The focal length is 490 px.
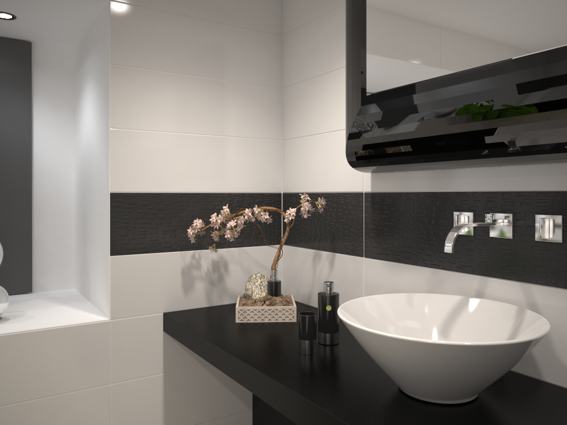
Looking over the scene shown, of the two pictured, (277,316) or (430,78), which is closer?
(430,78)

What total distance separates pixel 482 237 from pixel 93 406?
1.73 m

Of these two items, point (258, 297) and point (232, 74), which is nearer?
point (258, 297)

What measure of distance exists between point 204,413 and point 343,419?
1.40 meters

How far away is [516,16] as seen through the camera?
4.04 feet

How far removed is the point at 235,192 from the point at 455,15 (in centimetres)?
140

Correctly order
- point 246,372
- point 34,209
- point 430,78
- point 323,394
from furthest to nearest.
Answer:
1. point 34,209
2. point 246,372
3. point 430,78
4. point 323,394

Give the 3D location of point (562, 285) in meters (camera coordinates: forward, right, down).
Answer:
(1.39, 0.79, 0.25)

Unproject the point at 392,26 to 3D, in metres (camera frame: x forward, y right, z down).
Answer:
(1.59, 0.35, -0.55)

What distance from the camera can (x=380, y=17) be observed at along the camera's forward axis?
64.4 inches

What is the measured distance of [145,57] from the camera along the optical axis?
2.23 meters

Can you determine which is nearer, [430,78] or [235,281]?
[430,78]

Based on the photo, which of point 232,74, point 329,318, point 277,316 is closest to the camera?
point 329,318

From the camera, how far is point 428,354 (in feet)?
3.75

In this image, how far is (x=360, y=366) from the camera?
5.14ft

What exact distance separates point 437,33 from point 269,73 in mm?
1273

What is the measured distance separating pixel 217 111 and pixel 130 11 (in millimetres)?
588

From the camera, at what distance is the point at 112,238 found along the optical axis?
215 centimetres

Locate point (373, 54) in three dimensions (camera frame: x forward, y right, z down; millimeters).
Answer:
(1664, 305, -481)

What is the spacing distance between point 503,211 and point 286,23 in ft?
5.17

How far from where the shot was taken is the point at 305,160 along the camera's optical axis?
8.04ft

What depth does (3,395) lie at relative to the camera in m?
1.93

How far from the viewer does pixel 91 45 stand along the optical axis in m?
2.46
